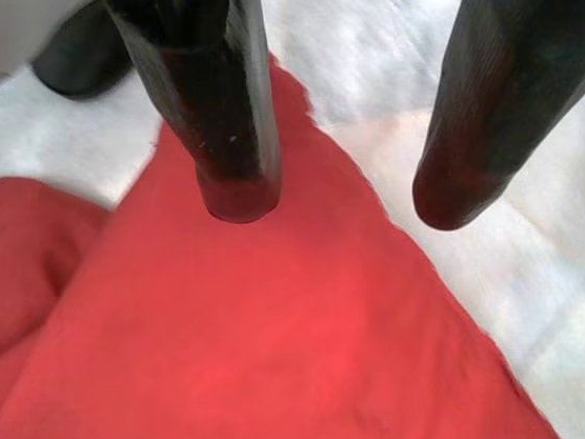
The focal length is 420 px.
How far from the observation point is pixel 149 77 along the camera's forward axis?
2.28 inches

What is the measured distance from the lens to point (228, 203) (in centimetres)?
8.5

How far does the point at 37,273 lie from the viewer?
0.947ft

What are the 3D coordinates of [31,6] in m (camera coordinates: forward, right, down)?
(0.173, -0.107, -0.088)

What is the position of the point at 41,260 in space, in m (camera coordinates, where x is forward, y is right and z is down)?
(0.296, -0.175, 0.029)

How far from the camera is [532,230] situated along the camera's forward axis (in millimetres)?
452

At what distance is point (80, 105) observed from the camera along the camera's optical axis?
1.323 feet

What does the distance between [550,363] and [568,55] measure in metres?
0.52

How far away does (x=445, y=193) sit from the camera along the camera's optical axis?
0.280 ft

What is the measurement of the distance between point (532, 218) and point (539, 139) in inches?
17.87

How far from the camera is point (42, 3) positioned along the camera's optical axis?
17.8 centimetres

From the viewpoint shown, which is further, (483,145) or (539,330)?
(539,330)

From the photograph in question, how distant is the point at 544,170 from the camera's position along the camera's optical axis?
45.2 cm

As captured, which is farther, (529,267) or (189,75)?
(529,267)

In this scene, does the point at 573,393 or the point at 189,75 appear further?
the point at 573,393

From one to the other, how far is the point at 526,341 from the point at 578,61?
0.49 metres

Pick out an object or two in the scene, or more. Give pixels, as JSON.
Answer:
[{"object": "pillow", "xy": [258, 351]}]
